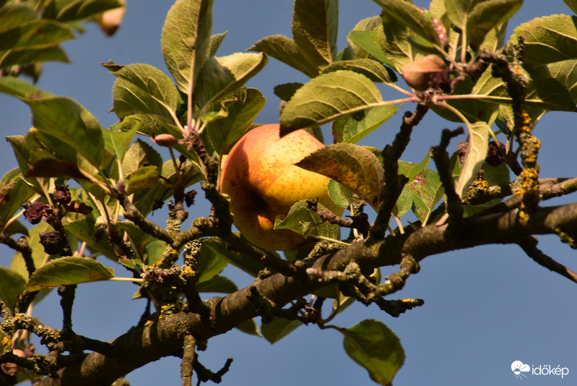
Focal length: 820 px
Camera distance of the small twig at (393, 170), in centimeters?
About 41.6 cm.
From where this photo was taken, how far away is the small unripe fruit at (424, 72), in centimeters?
About 37.7 cm.
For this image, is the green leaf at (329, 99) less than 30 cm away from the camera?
No.
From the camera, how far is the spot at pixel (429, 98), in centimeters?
About 40.4 cm.
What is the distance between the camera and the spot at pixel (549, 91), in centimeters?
About 42.9 cm.
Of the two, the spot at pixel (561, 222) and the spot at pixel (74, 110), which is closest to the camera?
The spot at pixel (561, 222).
